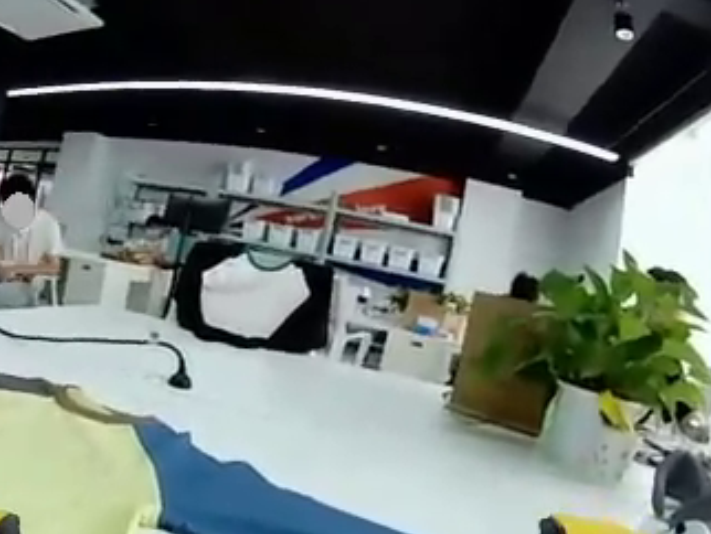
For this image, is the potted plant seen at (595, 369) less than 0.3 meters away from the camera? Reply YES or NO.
NO

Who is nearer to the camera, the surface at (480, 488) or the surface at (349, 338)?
The surface at (480, 488)

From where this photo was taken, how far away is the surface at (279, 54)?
3.80 meters

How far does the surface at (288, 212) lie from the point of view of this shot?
5.41 meters

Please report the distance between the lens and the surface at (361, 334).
2.98 meters

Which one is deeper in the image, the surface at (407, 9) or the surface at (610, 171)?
The surface at (610, 171)

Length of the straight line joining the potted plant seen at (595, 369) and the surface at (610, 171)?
4.38 meters

